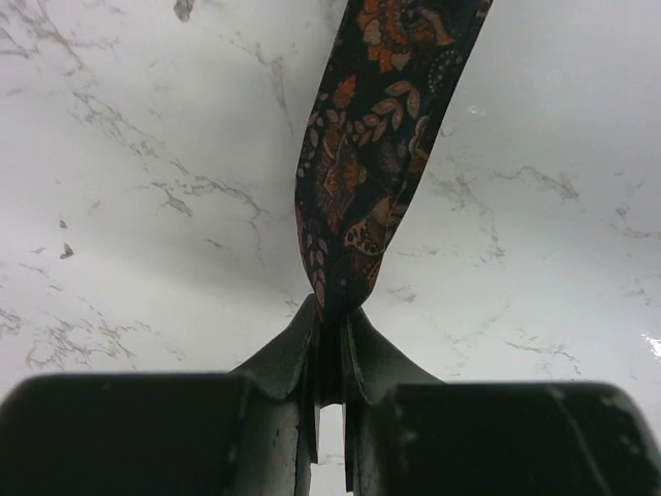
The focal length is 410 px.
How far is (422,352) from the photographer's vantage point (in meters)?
0.181

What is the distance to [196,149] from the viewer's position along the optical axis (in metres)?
0.152

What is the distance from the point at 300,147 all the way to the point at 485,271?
0.277ft

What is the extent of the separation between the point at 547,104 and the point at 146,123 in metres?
0.140

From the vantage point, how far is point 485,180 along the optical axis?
13.9 cm

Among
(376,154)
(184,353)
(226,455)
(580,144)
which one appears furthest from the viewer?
(184,353)

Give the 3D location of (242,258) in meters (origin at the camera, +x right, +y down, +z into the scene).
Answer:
(-0.040, 0.004, 0.173)

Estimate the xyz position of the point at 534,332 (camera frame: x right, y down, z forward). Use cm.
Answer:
(8.1, 3.4, 16.6)

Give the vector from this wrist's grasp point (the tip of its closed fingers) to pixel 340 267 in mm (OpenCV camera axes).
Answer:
(3, -14, -42)

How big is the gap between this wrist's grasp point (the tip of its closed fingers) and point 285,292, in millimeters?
35

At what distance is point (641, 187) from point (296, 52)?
12.1 cm

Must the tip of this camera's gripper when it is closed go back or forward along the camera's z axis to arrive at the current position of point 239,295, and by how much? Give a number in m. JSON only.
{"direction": "forward", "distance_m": 0.034}

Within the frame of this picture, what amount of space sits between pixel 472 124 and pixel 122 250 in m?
0.156

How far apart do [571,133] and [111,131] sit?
16.4cm

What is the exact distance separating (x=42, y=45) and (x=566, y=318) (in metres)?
0.221

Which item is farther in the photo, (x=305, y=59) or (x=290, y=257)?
(x=290, y=257)

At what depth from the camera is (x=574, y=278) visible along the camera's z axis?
0.151m

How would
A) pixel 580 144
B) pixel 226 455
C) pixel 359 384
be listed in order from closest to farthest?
pixel 226 455 < pixel 359 384 < pixel 580 144

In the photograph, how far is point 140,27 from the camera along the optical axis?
0.441 ft

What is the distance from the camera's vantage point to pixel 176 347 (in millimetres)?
207

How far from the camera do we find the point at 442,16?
0.087 m

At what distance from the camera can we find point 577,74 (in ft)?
0.392

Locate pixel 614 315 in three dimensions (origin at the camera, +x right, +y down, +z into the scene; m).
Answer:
(0.108, 0.026, 0.156)

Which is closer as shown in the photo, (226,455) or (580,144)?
(226,455)

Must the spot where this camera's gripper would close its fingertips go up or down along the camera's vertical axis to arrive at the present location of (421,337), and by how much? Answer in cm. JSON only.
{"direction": "down", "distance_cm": 2.0}

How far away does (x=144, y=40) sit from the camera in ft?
0.448
